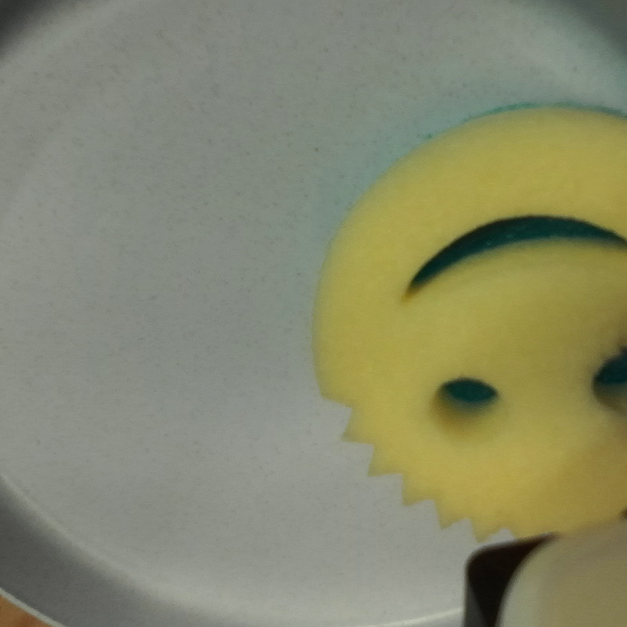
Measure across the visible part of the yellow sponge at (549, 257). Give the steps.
Physical size ≈ 9.5 cm
Edge pixels: (417, 501), (625, 118)
Size in the image = √((625 - 417)² + (501 - 118)²) = 436 px
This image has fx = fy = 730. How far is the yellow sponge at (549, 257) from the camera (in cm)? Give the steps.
Distance from the camera = focal length · physical size / size in the image = 730 · 9.5 / 436 = 15.9 cm
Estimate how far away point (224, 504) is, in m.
0.239
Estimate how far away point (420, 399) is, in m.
0.159
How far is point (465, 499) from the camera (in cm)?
17.3
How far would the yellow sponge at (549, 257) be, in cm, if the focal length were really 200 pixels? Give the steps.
Distance from the camera = focal length · physical size / size in the image = 200 · 9.5 / 436 = 4.4 cm
